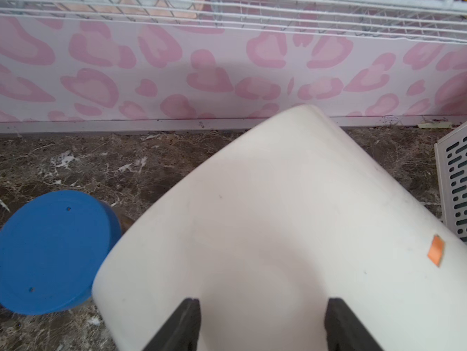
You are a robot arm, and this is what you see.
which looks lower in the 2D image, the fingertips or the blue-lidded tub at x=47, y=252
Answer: The fingertips
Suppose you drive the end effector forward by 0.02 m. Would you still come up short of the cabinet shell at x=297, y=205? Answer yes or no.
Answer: Yes
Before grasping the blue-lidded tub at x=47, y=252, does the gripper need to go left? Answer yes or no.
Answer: Yes
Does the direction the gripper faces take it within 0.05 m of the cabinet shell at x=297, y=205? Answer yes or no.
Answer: Yes
